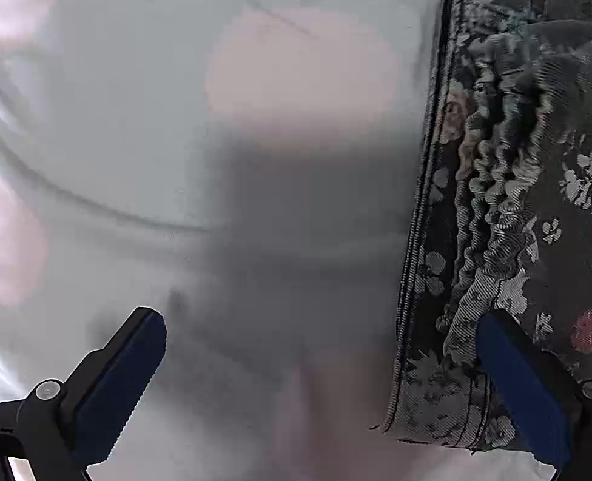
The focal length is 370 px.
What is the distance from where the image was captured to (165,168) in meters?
0.199

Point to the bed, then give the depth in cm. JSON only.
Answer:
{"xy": [150, 46], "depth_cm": 20.2}

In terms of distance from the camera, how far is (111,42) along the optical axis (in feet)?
0.669

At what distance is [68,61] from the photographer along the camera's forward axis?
20.5cm

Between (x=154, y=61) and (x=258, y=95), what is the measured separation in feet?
0.242

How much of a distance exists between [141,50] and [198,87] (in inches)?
2.08

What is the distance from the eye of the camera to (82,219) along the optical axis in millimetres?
199

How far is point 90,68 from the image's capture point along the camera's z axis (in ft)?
0.669

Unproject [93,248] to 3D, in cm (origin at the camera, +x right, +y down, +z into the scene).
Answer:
(-12.1, 0.8, 19.9)

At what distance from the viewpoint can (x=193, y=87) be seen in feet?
0.657

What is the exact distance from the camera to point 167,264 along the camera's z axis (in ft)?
0.652

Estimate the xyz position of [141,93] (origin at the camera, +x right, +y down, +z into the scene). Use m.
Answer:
(-0.096, -0.087, 0.201)

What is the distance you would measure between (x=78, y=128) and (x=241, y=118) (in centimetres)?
10.9

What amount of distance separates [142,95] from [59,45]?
9.7 centimetres

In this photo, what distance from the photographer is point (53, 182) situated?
199mm
